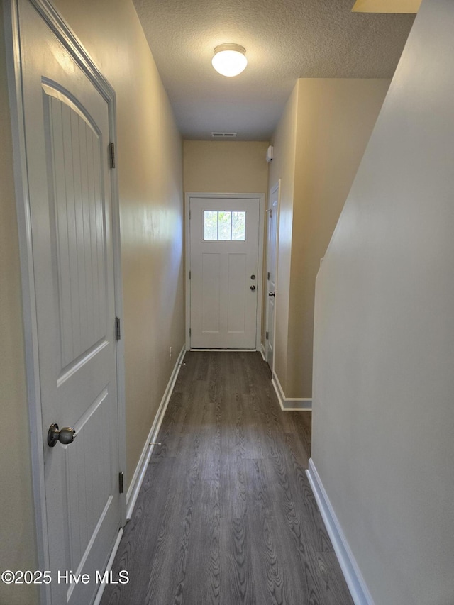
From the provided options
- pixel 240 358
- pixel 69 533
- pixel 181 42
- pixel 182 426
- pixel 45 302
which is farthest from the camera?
pixel 240 358

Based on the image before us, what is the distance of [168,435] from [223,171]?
10.7 feet

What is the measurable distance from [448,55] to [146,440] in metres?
2.36

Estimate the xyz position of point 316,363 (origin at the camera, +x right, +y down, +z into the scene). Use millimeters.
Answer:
(521, 354, 2096)

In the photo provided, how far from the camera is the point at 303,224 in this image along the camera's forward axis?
3025 mm

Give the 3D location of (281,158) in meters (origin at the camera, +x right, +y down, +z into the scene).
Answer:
(0.54, -1.43, 3.59)

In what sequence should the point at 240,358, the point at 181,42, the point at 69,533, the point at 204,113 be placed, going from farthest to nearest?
the point at 240,358
the point at 204,113
the point at 181,42
the point at 69,533

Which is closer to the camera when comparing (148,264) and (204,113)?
(148,264)

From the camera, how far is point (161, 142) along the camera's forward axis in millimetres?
2867

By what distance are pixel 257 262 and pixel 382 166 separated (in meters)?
3.50

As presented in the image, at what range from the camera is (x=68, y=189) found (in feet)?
3.63

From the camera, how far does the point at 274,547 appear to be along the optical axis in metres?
1.69

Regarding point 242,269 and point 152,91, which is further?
point 242,269

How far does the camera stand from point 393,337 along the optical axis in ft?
3.68

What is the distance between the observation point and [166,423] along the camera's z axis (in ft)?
9.40

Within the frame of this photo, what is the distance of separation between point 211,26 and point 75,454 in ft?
7.73

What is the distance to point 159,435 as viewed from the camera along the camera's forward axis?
8.72ft

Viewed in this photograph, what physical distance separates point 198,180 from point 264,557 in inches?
158

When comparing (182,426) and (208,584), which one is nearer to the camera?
(208,584)

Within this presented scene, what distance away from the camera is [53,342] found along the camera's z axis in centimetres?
101

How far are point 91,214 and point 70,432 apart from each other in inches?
29.7

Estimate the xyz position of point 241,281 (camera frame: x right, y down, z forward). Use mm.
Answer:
(191, -280, 4746)

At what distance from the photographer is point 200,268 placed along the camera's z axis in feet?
15.5
